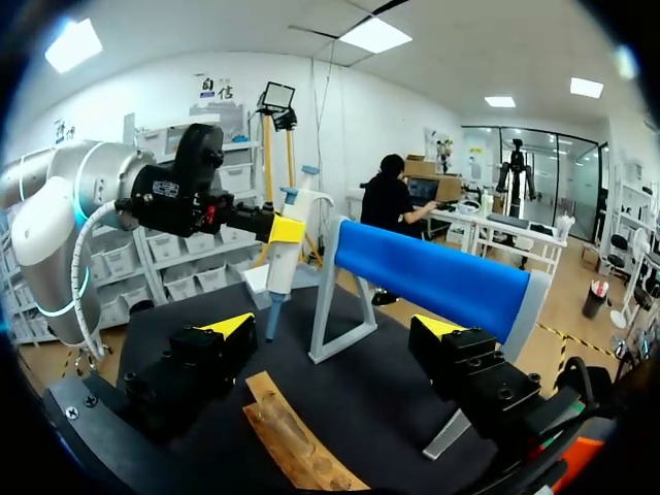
relative depth the spot at pixel x=362, y=178 wrt the spot at pixel x=255, y=116 (feet)	4
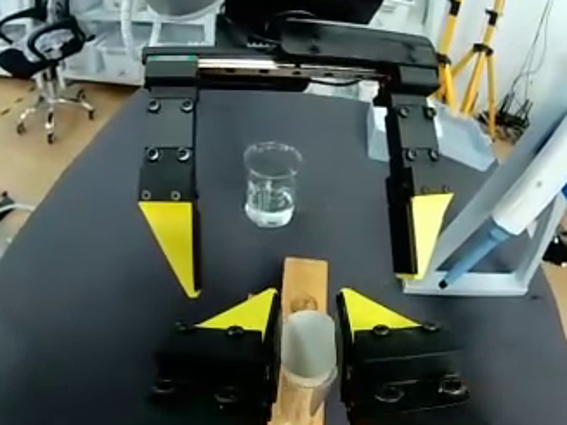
relative depth the spot at pixel x=18, y=137 wrt the spot at pixel x=148, y=276 (feet)	4
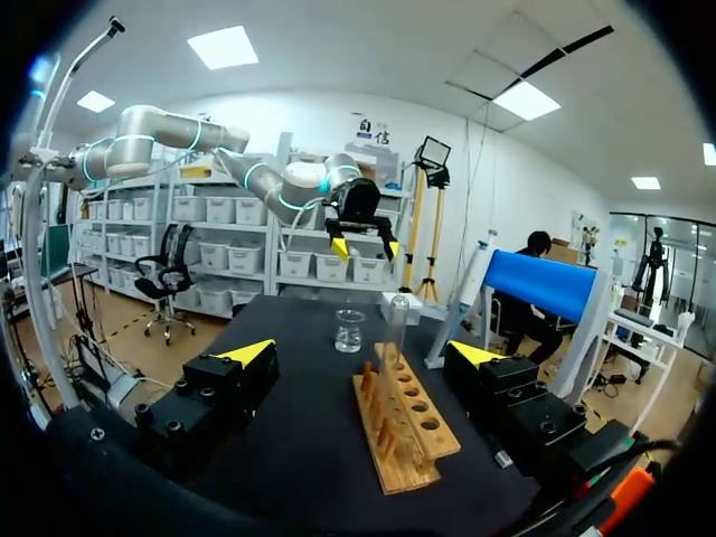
relative depth the spot at pixel x=460, y=220 wrt the spot at pixel x=261, y=69 (feet)	3
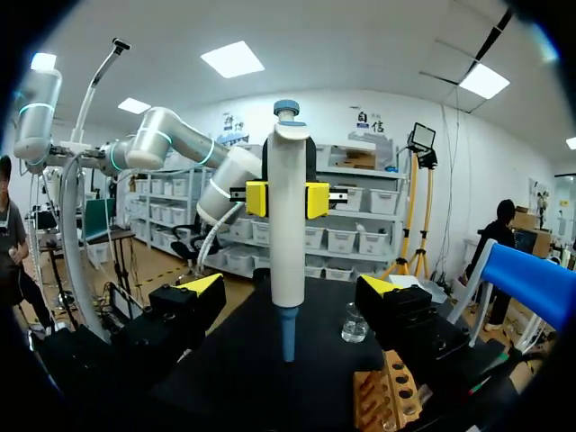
relative depth the spot at pixel x=446, y=239 wrt the spot at pixel x=391, y=192 (feet)	1
